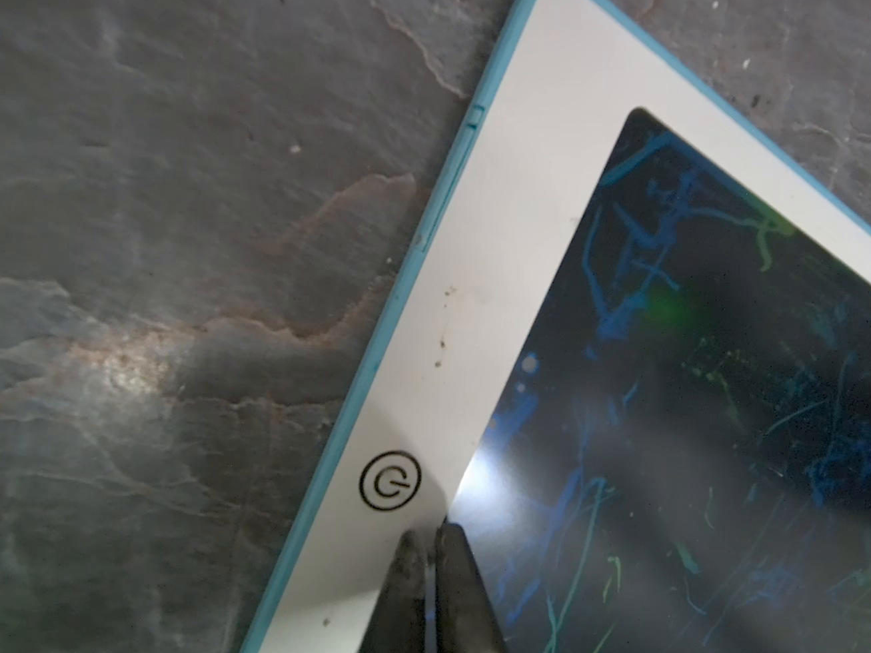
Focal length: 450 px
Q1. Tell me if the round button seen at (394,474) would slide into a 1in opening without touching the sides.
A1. Yes.

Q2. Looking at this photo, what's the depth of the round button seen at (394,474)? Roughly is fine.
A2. Roughly 4in from the viewpoint.

